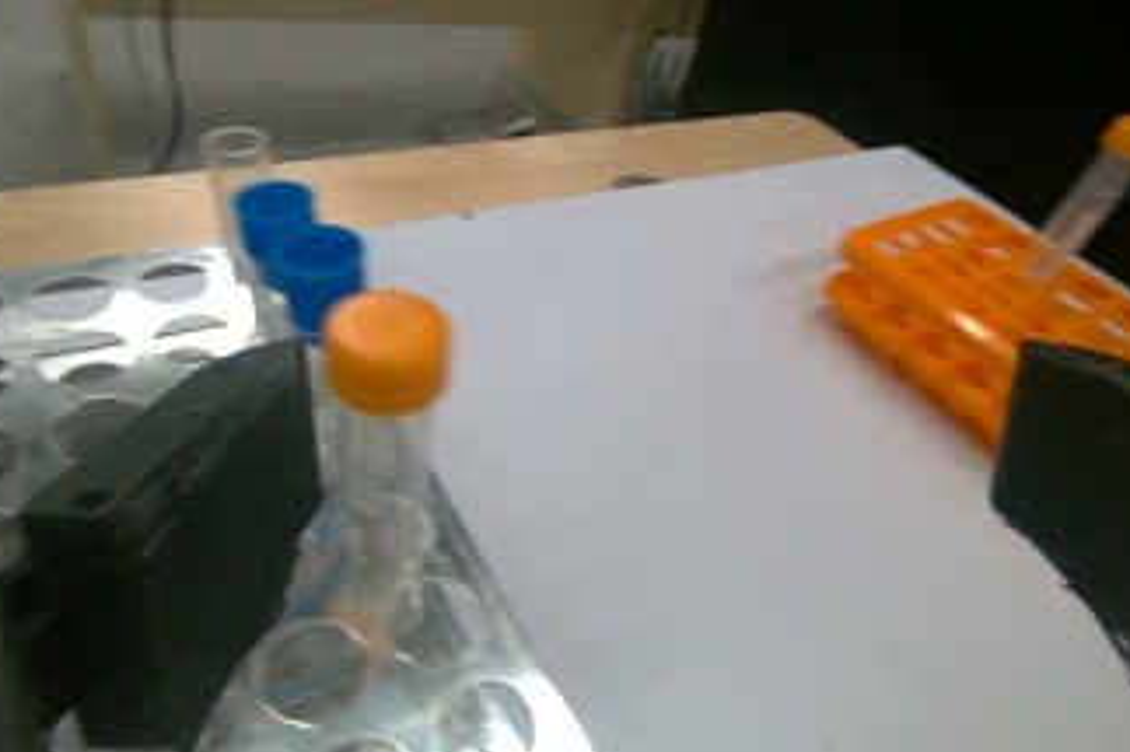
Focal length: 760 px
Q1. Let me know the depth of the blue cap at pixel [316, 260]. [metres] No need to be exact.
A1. 0.14 metres

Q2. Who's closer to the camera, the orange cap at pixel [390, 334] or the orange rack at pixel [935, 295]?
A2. The orange cap

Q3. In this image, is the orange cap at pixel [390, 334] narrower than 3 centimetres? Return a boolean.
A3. True

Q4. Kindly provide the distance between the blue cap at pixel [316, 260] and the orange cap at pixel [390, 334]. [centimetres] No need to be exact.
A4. 3 centimetres

